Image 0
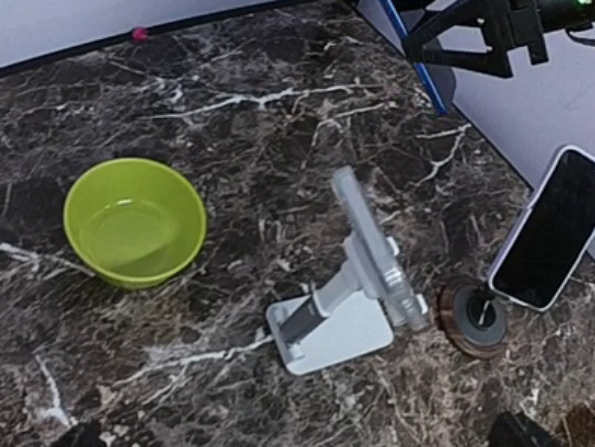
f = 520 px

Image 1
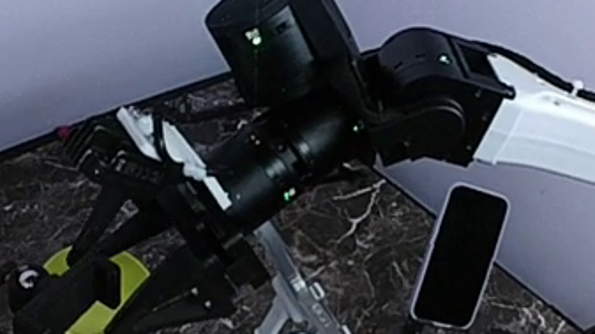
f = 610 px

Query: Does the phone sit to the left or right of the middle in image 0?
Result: right
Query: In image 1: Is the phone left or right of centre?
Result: right
